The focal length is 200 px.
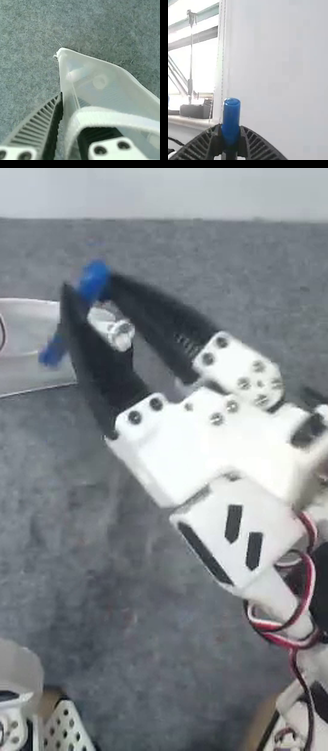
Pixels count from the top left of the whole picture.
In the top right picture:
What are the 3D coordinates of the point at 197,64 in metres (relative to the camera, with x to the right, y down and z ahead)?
(-0.269, -0.079, 1.043)

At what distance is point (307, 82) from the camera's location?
0.481 meters

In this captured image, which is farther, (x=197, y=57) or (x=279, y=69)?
(x=197, y=57)

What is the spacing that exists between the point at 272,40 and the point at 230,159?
0.498 meters

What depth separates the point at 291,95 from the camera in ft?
1.659

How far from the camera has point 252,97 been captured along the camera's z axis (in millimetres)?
595

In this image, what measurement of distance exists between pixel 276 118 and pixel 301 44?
204 millimetres

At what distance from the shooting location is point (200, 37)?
3.434 feet

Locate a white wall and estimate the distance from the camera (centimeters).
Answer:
(301, 72), 49.7 centimeters

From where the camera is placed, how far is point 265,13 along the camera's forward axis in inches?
24.23

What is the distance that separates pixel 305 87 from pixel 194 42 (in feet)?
2.512

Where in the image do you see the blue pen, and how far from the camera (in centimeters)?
(230, 113), 11.7 centimeters

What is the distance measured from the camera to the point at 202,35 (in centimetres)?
103.7

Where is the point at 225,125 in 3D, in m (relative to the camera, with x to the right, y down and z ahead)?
(-0.014, 0.028, 0.119)

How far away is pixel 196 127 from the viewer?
74.9cm

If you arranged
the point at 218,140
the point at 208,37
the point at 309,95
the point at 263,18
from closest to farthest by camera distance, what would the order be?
the point at 218,140
the point at 309,95
the point at 263,18
the point at 208,37

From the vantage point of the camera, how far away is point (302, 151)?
46.6cm

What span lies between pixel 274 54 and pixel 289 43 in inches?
1.96

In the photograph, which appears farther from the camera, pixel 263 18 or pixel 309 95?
pixel 263 18
